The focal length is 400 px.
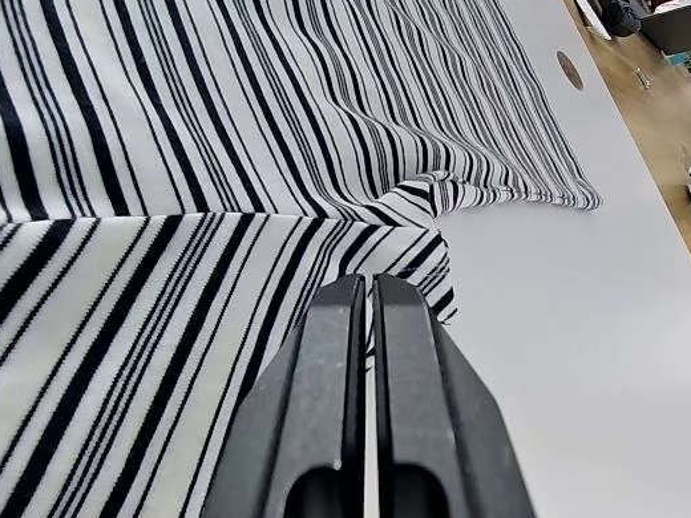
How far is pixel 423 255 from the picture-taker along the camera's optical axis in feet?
0.531

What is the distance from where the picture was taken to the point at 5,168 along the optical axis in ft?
0.349

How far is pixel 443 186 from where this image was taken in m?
0.202

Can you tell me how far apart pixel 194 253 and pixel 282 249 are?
0.028 m

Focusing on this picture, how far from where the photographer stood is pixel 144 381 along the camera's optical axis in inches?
4.21

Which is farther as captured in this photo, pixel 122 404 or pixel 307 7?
pixel 307 7

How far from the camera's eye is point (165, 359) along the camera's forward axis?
111 mm

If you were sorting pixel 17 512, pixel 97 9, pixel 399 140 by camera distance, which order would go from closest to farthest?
pixel 17 512
pixel 97 9
pixel 399 140

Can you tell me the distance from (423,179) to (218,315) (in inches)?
4.68

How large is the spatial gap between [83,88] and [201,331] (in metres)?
0.080

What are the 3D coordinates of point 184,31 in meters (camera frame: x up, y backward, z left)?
(0.086, -0.158, 0.061)

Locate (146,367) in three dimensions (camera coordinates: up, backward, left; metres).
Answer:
(-0.028, -0.109, 0.051)

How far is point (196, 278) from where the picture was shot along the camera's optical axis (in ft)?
0.398

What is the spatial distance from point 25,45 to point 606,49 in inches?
26.34

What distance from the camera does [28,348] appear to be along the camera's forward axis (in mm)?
97

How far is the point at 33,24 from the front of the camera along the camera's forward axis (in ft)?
0.408

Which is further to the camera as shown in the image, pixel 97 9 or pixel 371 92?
pixel 371 92

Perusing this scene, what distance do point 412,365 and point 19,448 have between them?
0.086 m

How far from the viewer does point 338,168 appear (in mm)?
171

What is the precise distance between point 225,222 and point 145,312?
0.116 feet

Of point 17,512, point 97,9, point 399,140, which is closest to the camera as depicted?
point 17,512

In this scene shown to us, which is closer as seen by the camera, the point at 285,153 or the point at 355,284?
the point at 355,284

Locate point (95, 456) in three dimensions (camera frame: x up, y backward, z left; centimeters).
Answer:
(-4.5, -9.7, 5.7)
